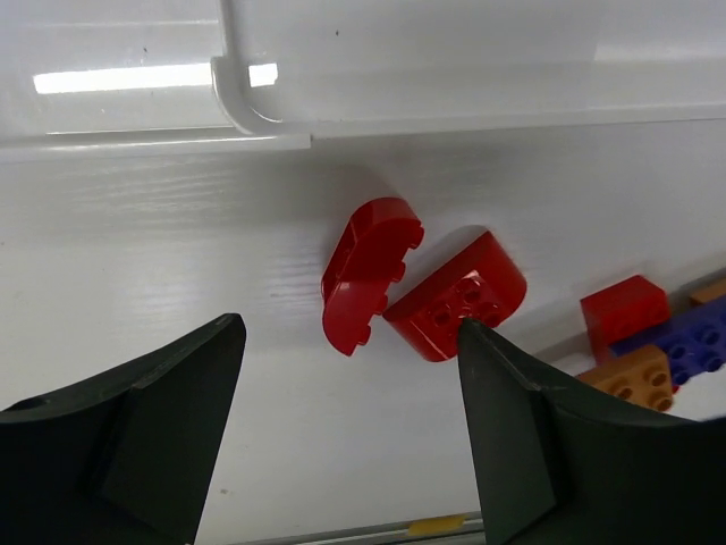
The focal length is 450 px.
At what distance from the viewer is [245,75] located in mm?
163

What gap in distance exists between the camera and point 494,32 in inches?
6.50

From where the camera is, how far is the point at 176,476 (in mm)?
99

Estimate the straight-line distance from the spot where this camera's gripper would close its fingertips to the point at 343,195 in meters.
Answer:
0.064

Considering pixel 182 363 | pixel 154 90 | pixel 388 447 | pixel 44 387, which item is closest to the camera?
pixel 182 363

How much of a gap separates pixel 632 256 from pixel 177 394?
0.210 m

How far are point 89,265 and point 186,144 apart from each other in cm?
6.9

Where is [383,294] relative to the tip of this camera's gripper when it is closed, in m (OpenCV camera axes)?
(0.015, -0.009, 0.032)

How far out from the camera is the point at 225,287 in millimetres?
200

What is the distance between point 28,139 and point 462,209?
0.173 metres

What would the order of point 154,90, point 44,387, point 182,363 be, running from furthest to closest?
1. point 44,387
2. point 154,90
3. point 182,363

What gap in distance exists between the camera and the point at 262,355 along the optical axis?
0.216m

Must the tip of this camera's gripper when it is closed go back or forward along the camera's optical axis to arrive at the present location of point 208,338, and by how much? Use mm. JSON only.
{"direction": "back", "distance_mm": 31}

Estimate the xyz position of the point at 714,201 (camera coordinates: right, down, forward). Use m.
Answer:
(0.164, -0.035, 0.206)

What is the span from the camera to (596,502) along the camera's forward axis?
2.40 inches

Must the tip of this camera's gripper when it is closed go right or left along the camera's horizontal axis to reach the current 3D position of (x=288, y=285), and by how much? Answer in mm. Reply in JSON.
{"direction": "left", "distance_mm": 28}

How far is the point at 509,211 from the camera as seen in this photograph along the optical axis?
0.198 meters

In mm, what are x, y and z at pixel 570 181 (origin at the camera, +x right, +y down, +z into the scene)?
(91, -42, 195)

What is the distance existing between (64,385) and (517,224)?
0.227 m

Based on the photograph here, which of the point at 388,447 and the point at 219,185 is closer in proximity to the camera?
the point at 219,185

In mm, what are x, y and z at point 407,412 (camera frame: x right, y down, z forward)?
(24, 73, 240)

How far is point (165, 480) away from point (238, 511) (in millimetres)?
193

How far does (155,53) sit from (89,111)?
0.111 ft

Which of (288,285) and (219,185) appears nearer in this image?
(219,185)

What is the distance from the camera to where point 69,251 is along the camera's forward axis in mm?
186

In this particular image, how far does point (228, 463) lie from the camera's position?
0.798 feet

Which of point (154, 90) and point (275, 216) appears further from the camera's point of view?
point (275, 216)
